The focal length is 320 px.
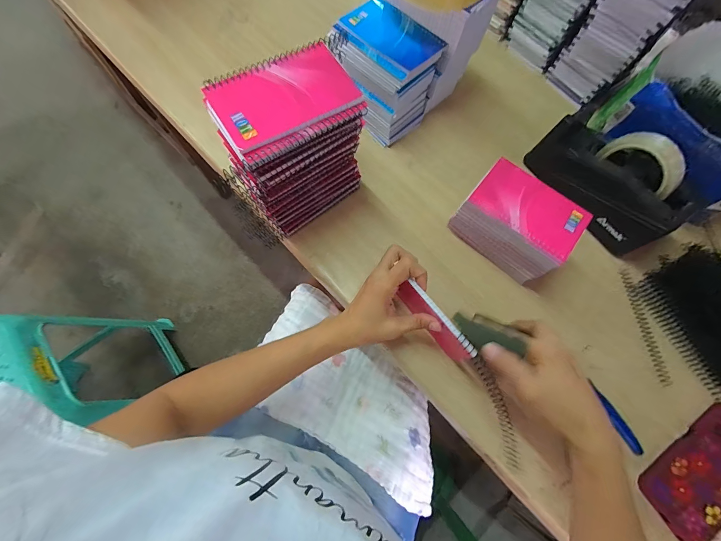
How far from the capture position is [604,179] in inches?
17.23

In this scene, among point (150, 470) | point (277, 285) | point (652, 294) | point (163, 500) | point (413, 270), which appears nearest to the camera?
point (163, 500)

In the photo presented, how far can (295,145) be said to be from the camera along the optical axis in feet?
0.999

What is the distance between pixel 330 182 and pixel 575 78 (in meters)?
0.476

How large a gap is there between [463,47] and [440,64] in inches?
1.35

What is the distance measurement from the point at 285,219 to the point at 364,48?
253 millimetres

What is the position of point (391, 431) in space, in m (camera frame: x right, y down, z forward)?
(0.050, 0.262, 0.524)

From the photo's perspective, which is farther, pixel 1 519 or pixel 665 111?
pixel 665 111

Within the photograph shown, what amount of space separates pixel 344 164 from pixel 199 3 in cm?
50.5

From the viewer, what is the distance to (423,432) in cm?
54.8

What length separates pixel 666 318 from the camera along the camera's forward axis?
43.9 centimetres

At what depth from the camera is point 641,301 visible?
45.0 cm

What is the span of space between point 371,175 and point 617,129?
360mm

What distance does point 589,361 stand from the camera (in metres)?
0.427

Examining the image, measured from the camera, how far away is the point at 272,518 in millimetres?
212

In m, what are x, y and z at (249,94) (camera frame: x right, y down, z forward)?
(-0.103, -0.164, 0.300)

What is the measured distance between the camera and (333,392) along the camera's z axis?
56.7cm

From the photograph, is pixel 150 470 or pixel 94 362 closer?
pixel 150 470

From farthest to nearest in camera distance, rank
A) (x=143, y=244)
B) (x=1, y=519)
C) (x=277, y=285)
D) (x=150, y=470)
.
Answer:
1. (x=143, y=244)
2. (x=277, y=285)
3. (x=150, y=470)
4. (x=1, y=519)

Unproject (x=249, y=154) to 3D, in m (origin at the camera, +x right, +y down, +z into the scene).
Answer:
(-0.098, -0.102, 0.285)

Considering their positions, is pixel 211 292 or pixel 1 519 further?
pixel 211 292

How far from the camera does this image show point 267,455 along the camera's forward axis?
264 millimetres

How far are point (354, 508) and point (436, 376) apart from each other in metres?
0.188
